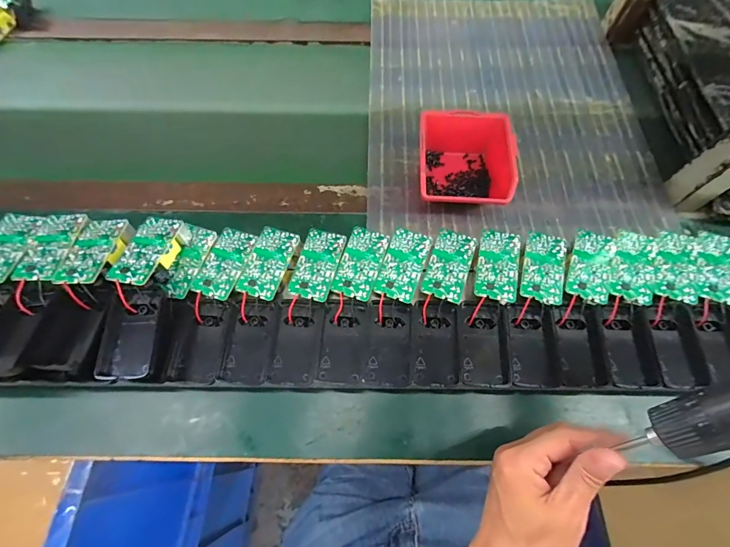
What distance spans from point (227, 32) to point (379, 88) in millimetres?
295

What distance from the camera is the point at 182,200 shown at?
484mm

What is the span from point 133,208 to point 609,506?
2.489ft

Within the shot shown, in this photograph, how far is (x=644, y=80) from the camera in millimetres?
576

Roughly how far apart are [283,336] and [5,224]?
288mm

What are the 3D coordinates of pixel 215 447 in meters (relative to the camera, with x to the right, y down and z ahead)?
(-0.156, 0.181, 0.378)

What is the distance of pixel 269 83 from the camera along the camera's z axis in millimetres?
607

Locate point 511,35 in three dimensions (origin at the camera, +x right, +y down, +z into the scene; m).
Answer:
(0.247, -0.401, 0.609)

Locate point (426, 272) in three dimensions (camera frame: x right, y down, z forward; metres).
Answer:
(0.062, -0.001, 0.366)

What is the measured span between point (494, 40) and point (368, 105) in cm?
25.4

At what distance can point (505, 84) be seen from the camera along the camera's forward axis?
0.567m

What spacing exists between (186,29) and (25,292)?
52.9 cm

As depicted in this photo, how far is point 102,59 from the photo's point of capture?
60.3 cm

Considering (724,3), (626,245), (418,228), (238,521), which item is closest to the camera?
(626,245)

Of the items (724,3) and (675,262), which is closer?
(675,262)

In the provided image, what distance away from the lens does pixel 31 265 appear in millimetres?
328

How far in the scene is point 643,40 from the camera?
0.569 metres

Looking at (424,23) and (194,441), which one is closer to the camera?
(194,441)

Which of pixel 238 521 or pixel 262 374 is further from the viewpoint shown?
pixel 238 521

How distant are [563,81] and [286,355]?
0.587m

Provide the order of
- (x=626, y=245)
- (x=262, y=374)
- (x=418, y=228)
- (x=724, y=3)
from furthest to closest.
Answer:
(x=724, y=3)
(x=418, y=228)
(x=626, y=245)
(x=262, y=374)

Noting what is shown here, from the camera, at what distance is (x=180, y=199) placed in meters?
0.485

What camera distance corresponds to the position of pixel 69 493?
14.54 inches
